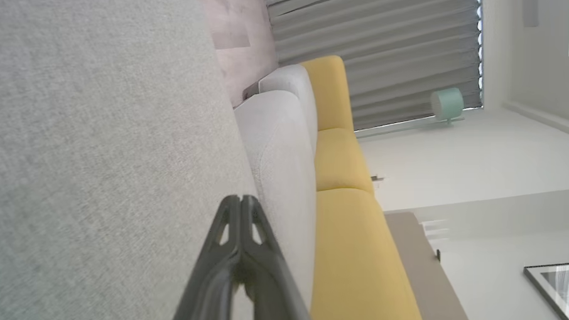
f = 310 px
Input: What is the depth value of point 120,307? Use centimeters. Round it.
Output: around 14 centimeters
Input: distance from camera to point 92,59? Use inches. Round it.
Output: around 6 inches
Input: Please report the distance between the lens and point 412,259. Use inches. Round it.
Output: around 63 inches
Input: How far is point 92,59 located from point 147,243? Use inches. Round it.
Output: around 4 inches
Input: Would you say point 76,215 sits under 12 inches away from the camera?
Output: yes
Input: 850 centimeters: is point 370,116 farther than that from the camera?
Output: no
